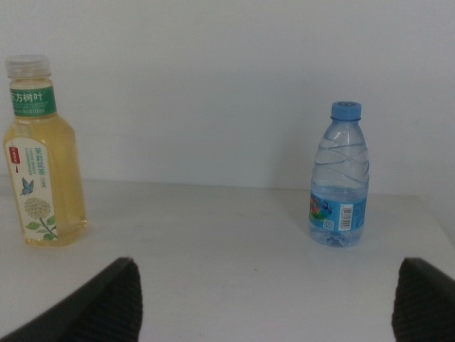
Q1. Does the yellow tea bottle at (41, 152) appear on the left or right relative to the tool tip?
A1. Left

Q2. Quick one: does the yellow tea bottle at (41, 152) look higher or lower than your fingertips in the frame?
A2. Higher

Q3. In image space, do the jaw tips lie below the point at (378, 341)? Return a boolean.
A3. False

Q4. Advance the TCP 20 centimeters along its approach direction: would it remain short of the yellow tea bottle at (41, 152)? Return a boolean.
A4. True

